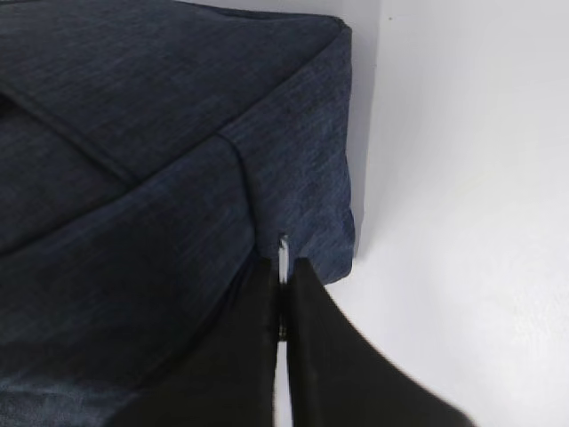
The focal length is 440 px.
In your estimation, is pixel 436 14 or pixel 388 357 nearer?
pixel 436 14

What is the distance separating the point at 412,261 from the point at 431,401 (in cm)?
17.5

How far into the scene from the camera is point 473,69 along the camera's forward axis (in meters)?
0.177

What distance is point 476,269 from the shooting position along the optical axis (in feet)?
0.689

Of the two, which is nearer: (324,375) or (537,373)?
(324,375)

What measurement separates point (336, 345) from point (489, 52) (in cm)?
14.4

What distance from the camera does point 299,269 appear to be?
108mm

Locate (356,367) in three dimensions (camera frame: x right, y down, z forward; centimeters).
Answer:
(1.1, 2.7, 7.0)

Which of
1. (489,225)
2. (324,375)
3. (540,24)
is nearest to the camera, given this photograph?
(324,375)

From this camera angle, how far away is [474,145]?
0.188 meters

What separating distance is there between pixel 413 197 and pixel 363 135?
39mm

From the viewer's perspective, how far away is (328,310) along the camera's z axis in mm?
90

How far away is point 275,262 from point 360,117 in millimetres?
123

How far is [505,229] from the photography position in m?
0.194

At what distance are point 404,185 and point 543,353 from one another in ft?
0.332

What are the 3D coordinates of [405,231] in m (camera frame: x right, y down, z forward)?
(0.061, 0.018, 0.225)

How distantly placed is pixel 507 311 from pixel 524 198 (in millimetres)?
59

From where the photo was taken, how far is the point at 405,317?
24.6 centimetres

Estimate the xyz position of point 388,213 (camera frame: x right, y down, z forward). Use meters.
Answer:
(0.053, 0.008, 0.227)

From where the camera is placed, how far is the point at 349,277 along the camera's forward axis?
0.852 ft

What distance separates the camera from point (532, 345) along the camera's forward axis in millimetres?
208

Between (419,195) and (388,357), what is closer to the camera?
(419,195)

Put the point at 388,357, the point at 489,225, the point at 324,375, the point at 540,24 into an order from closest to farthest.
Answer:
the point at 324,375, the point at 540,24, the point at 489,225, the point at 388,357
